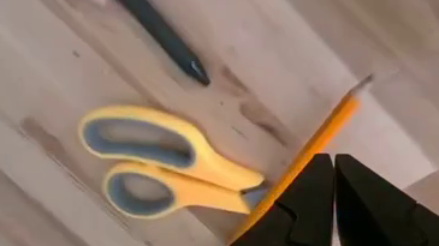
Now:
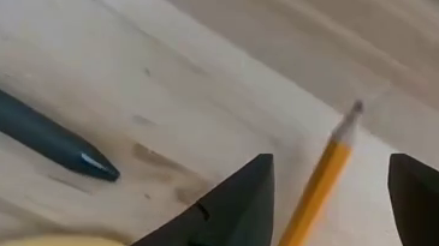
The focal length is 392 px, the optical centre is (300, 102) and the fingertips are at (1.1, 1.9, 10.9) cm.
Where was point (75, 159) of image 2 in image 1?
[187, 64]
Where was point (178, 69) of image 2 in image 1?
[265, 25]
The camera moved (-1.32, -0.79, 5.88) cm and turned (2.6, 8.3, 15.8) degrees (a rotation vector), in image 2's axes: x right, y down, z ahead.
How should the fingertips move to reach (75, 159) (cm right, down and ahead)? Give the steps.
Same point in image 1: (187, 64)
Lens distortion: small
With the camera's turn undone = (187, 64) rotated by (-2.6, -8.3, -15.8) degrees = (119, 122)
Disparity in x = 119 - 75 = 44 px
Pixels from centre = 119 - 300 = -181 px
Depth = (focal length * move right - pixels from centre * move ahead) / disparity = (392 * (-1.32) - (-181) * 5.88) / 44 = (-517.44 - (-1064.28)) / 44 = 546.84 / 44 = 12.4 cm
Right of the camera = (x - centre x) * depth / focal length = (75 - 300) * 12.4 / 392 = -7.1 cm
Down from the camera = (y - centre y) * depth / focal length = (159 - 102) * 12.4 / 392 = 1.8 cm
Offset = (right, down, depth) - fingertips = (-7.1, 1.8, 12.4) - (1.1, 1.9, 10.9) = (-8.2, -0.1, 1.5) cm
Would closing now pinch that exact spot? no
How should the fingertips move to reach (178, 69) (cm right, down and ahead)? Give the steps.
Same point in image 1: (265, 25)
Lens distortion: small
With the camera's turn undone = (265, 25) rotated by (-2.6, -8.3, -15.8) degrees = (190, 62)
Disparity in x = 190 - 178 = 12 px
Pixels from centre = 190 - 300 = -110 px
Depth = (focal length * move right - pixels from centre * move ahead) / disparity = (392 * (-1.32) - (-110) * 5.88) / 12 = (-517.44 - (-646.8)) / 12 = 129.36 / 12 = 10.8 cm
Right of the camera = (x - centre x) * depth / focal length = (178 - 300) * 10.8 / 392 = -3.4 cm
Down from the camera = (y - centre y) * depth / focal length = (69 - 102) * 10.8 / 392 = -0.9 cm
Offset = (right, down, depth) - fingertips = (-3.4, -0.9, 10.8) - (1.1, 1.9, 10.9) = (-4.5, -2.8, -0.1) cm
Would closing now pinch that exact spot? no
